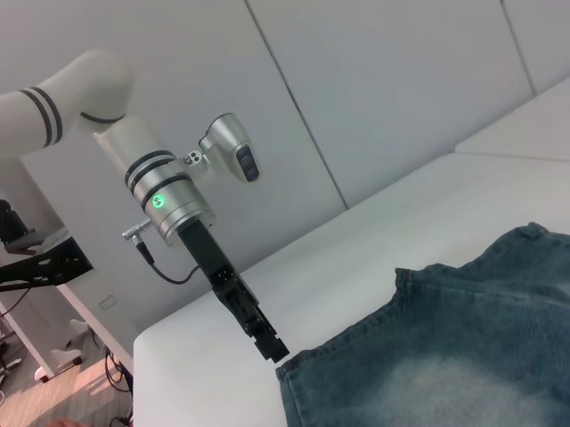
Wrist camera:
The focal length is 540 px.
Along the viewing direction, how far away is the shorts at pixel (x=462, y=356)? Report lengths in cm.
about 41.9 centimeters
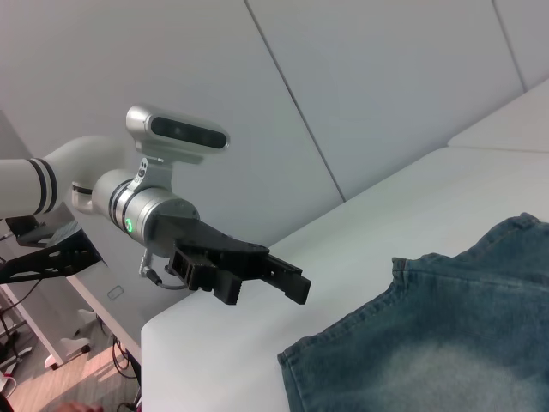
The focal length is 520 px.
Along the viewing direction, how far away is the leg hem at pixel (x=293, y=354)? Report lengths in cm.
about 50.9 centimeters
